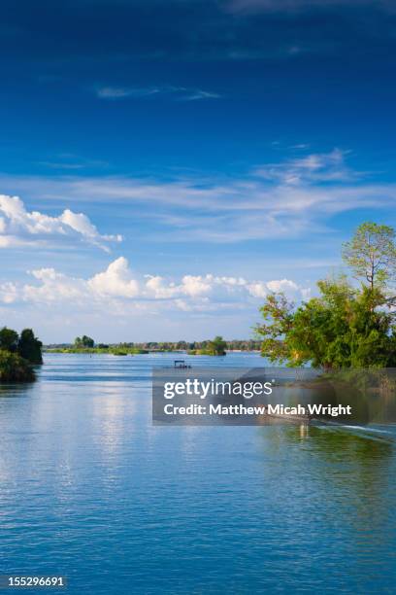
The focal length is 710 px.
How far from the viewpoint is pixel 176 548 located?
30719 millimetres

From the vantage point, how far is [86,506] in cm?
3803

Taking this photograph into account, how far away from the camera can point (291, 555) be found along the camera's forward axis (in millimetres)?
29578

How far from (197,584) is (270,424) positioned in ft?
169

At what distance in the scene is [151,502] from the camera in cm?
3888

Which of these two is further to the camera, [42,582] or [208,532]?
[208,532]

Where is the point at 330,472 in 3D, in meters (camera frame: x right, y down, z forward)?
(8.83, 11.61, 47.53)

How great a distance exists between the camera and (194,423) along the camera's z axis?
78.8 m

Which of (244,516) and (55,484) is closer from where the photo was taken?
(244,516)

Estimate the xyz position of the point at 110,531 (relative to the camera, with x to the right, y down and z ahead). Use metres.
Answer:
(-4.10, 10.88, 33.25)

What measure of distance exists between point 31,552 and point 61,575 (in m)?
3.00

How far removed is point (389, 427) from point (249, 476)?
101 feet

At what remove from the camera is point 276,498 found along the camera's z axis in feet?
130

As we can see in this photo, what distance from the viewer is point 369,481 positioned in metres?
44.4

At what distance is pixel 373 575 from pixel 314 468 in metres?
21.7

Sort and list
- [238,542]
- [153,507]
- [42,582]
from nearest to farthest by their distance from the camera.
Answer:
[42,582]
[238,542]
[153,507]

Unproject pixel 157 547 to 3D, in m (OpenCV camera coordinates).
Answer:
(-1.74, 10.82, 30.88)

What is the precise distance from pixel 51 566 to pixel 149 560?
395cm

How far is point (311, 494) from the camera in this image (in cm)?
4053

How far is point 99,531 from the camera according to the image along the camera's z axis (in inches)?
1308

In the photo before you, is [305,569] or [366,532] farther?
[366,532]

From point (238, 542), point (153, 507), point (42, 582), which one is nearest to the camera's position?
point (42, 582)

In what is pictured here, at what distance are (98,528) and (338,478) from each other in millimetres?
17767
